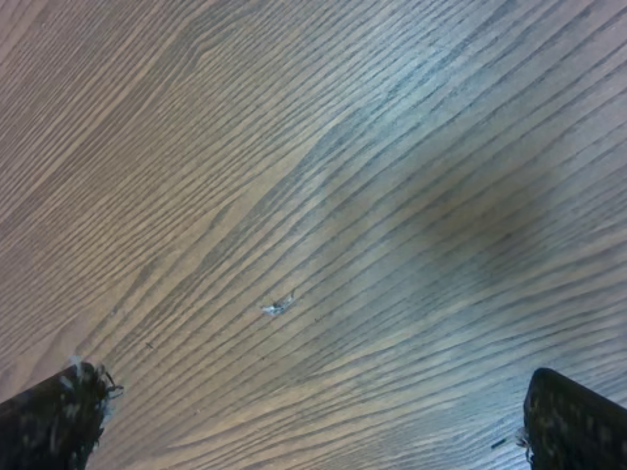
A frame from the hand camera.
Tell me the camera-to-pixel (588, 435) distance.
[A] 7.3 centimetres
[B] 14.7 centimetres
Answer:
A
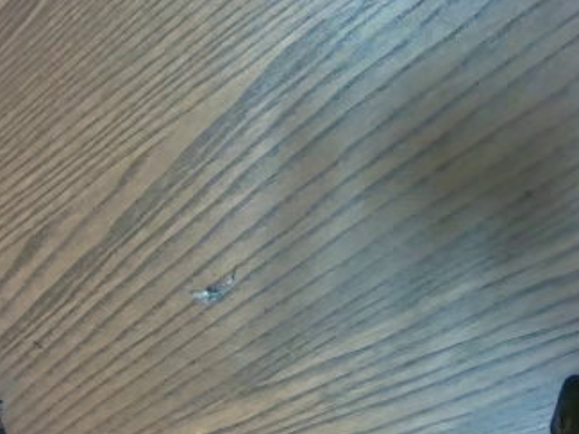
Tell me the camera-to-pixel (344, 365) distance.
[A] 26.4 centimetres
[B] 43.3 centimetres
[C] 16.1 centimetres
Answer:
A
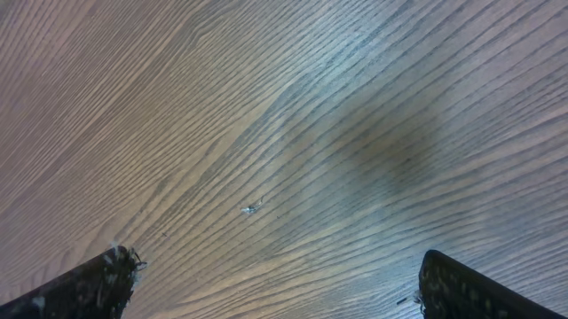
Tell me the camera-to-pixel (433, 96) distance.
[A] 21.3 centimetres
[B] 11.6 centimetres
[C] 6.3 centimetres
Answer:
A
